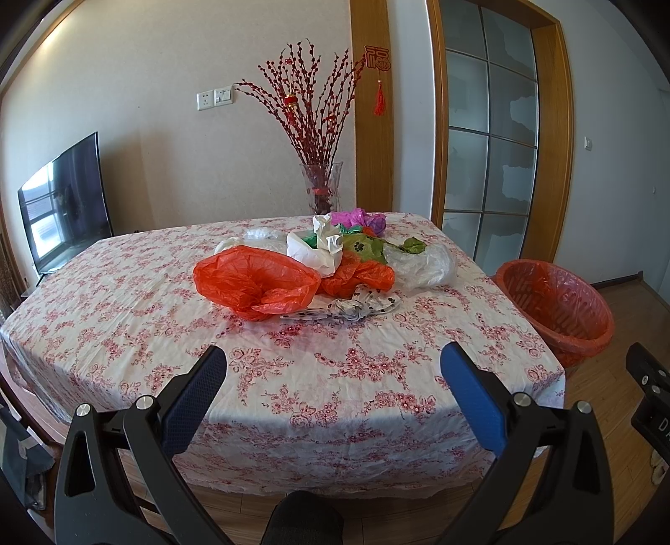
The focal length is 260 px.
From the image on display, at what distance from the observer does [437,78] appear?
82.4 cm

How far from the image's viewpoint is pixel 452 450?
0.26 m

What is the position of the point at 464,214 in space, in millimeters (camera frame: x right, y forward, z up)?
(822, 1464, 371)

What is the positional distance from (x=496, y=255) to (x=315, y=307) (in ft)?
5.83

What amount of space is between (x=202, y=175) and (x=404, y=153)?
2.975 ft

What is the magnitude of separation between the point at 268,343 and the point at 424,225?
50.6 cm

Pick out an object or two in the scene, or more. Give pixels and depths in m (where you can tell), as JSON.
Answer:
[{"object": "glass vase", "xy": [321, 189]}, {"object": "tabletop", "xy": [126, 336], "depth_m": 0.270}]

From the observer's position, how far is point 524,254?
1557 millimetres

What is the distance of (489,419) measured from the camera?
0.206 ft

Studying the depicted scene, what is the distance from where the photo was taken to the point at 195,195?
1.05 metres

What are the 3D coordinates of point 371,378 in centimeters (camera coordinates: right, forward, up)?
(3.6, 23.6, -10.3)

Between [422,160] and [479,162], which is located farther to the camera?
[479,162]

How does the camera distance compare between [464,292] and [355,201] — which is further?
[355,201]

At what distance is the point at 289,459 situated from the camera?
0.24m

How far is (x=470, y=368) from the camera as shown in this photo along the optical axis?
0.273 ft

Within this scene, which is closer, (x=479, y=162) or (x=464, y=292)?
(x=464, y=292)

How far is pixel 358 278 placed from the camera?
1.148 feet

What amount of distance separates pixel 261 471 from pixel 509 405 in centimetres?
36.1
